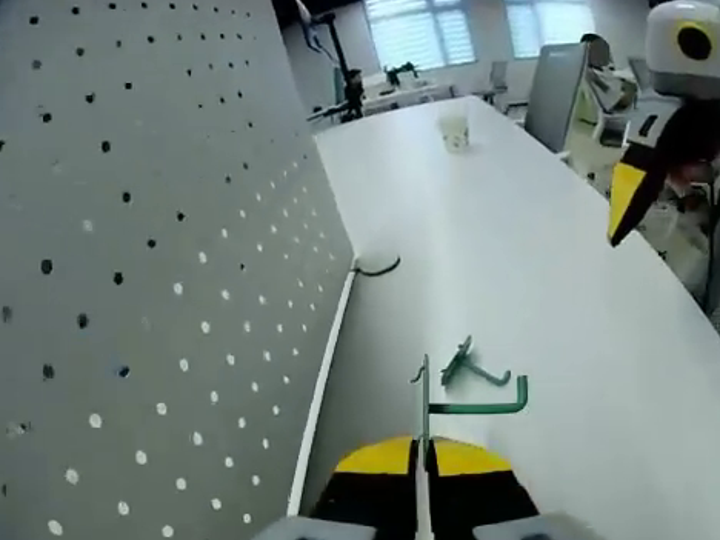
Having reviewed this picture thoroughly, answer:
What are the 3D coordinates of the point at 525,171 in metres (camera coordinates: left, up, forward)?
(-0.282, 0.178, 0.498)

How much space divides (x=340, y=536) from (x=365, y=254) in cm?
37.7

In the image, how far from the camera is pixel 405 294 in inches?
12.98

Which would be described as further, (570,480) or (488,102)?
(488,102)

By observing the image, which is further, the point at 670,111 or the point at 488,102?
the point at 488,102

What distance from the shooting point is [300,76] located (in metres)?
4.499

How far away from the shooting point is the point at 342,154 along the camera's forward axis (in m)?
0.997

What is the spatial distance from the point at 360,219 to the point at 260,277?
0.325 m

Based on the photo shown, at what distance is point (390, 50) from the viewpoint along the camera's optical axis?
15.020ft

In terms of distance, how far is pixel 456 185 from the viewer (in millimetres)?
521

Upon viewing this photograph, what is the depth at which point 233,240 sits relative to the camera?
191mm

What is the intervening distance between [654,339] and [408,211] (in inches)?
14.94

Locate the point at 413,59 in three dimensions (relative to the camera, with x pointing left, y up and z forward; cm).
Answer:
(-73.5, 358.8, 464.1)

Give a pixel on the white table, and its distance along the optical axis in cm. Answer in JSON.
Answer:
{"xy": [566, 311], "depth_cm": 23.7}

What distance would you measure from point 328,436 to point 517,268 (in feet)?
0.789

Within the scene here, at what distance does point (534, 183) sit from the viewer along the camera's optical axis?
1.473 ft

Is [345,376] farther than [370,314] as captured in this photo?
No

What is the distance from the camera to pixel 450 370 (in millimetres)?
220

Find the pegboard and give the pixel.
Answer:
[119,296]
